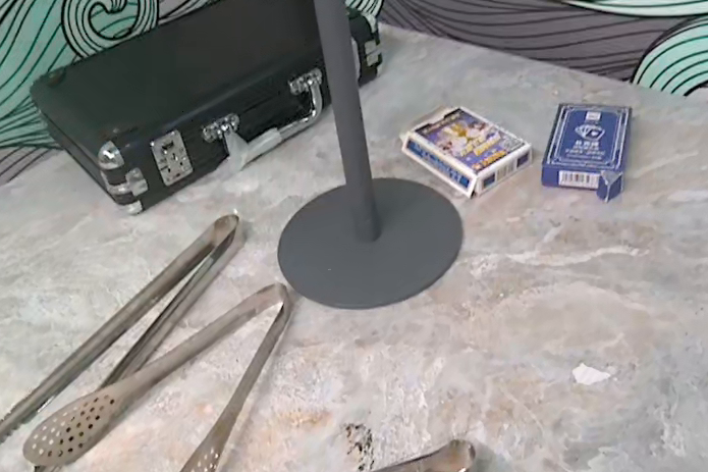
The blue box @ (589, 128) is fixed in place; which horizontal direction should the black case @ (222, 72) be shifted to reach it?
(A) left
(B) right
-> (B)
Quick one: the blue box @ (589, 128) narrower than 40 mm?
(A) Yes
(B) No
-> (B)
